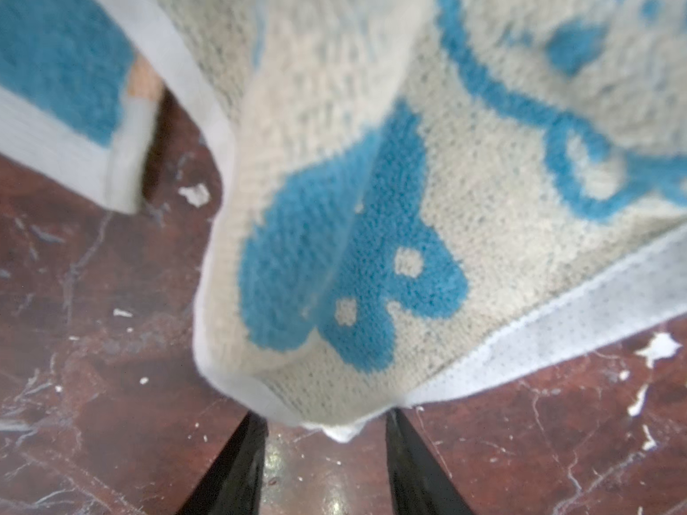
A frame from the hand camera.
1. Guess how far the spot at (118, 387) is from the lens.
approx. 3.7 in
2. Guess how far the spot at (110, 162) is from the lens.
approx. 2.3 in
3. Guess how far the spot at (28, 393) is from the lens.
approx. 3.7 in
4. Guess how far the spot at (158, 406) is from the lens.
approx. 3.8 in
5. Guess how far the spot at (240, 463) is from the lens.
approx. 2.7 in
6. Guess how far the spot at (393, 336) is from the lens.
approx. 3.0 in
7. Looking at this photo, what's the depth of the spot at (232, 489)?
approx. 2.5 in
